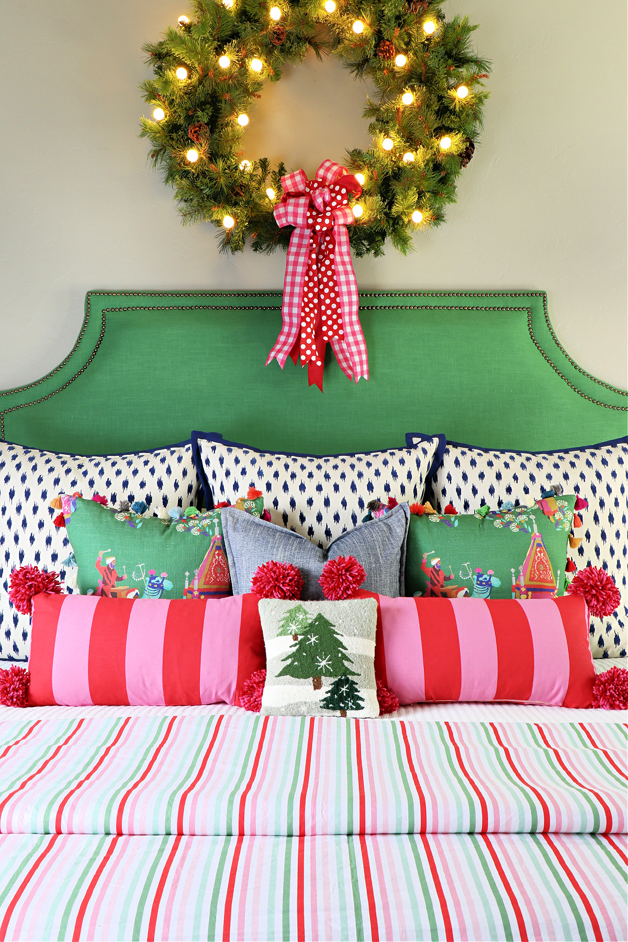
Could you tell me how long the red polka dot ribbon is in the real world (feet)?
The span of the red polka dot ribbon along its longest direction is 2.3 feet.
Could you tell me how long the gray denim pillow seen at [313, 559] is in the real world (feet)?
The span of the gray denim pillow seen at [313, 559] along its longest direction is 1.5 feet.
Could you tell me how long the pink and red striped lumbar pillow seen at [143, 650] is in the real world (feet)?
The span of the pink and red striped lumbar pillow seen at [143, 650] along its longest direction is 1.8 feet.
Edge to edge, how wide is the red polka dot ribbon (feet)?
Measured across, the red polka dot ribbon comes to 0.7 feet.
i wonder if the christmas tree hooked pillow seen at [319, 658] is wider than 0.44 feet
yep
